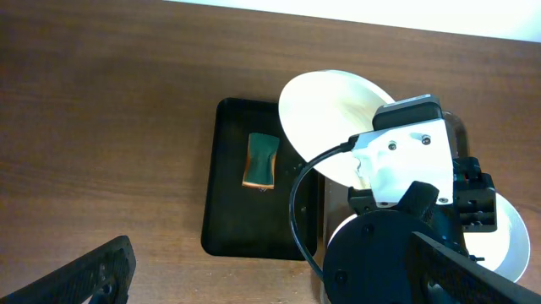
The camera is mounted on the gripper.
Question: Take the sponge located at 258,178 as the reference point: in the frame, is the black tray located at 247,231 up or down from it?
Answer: down

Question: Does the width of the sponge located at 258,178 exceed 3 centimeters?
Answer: yes

